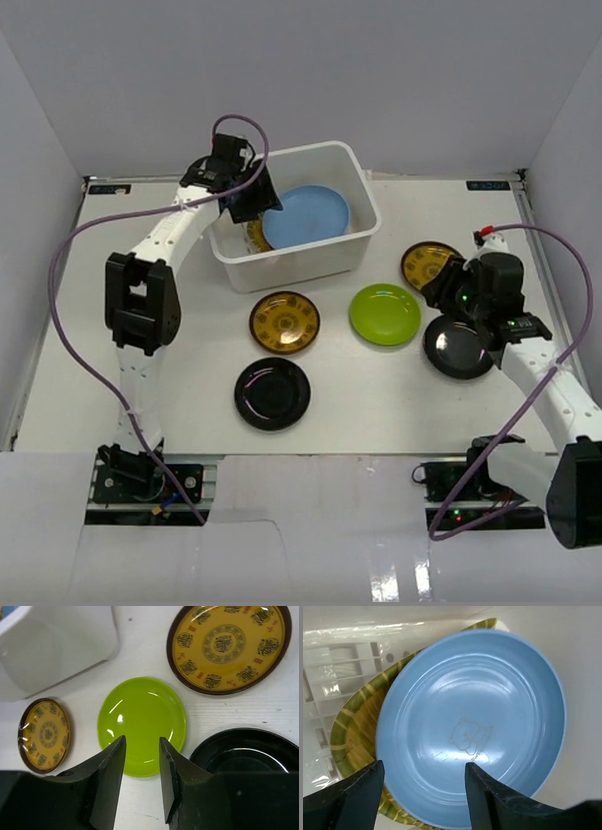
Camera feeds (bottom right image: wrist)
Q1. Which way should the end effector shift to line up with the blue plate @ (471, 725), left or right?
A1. Right, as far as I can tell.

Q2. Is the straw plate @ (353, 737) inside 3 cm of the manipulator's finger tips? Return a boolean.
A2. False

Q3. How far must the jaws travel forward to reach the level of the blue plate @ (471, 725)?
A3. Close to 6.7 cm.

